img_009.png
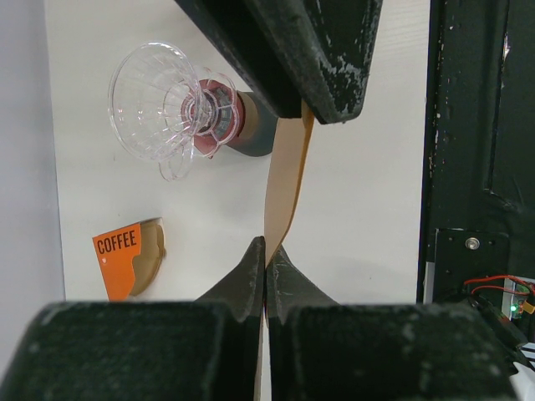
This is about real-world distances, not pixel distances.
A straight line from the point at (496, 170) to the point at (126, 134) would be 393 millimetres long.
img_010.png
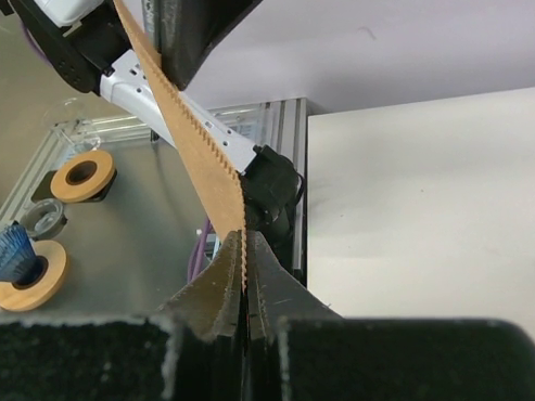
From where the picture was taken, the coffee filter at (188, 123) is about 143 millimetres away.
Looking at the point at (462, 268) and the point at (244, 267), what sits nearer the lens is the point at (244, 267).
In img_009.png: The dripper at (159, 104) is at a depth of 341 millimetres.
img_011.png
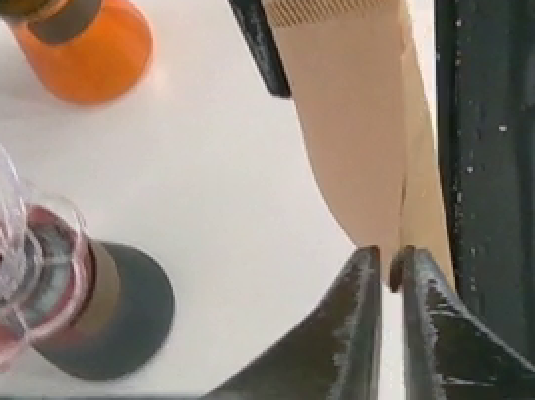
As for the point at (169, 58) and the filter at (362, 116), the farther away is the point at (169, 58).
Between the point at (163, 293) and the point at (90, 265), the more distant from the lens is the point at (163, 293).
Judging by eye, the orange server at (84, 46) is 547 millimetres from the camera.
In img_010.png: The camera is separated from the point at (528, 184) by 579 millimetres.
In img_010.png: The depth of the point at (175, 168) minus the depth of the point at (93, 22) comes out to 319 millimetres.
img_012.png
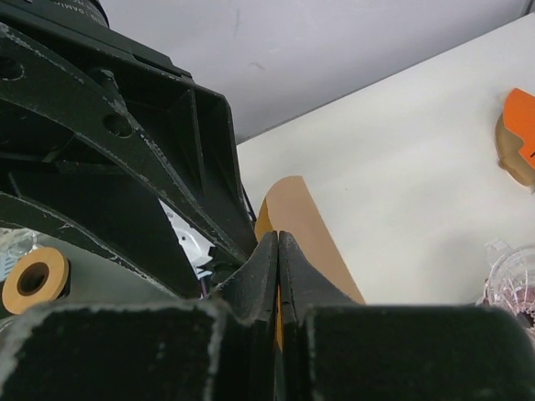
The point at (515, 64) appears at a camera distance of 666 millimetres.
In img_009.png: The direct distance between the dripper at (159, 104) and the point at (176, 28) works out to 252 millimetres.
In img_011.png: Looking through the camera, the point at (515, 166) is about 514 millimetres away.
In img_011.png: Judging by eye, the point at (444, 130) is 535 millimetres from the camera.
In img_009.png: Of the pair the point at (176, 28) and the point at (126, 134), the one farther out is the point at (176, 28).
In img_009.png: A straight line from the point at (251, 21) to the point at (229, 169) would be 435 millimetres long.
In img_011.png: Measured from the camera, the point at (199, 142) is 574 millimetres away.
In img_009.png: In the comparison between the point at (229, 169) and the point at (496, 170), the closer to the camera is the point at (496, 170).
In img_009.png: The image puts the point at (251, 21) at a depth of 72 millimetres.
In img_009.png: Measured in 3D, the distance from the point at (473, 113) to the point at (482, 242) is 146 millimetres.
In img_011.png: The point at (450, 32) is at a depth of 557 millimetres.
